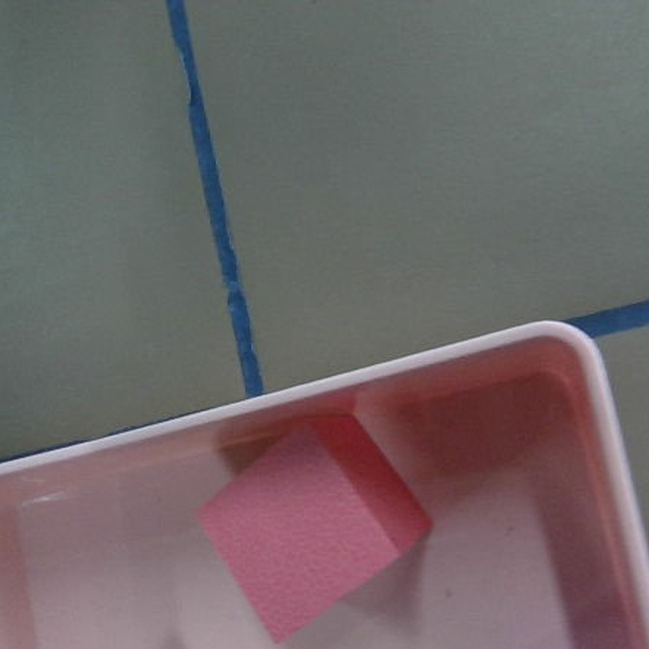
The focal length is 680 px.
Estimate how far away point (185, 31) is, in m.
0.359
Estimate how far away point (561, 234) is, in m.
0.289
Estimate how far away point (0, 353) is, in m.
0.393
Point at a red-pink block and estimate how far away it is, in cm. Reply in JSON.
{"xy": [319, 514], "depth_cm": 25.2}
